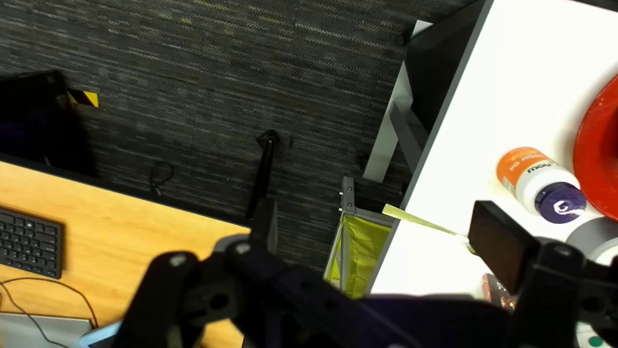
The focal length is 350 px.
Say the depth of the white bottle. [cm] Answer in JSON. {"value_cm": 42.2}
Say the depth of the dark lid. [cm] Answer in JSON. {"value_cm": 40.9}
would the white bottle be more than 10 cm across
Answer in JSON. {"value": false}
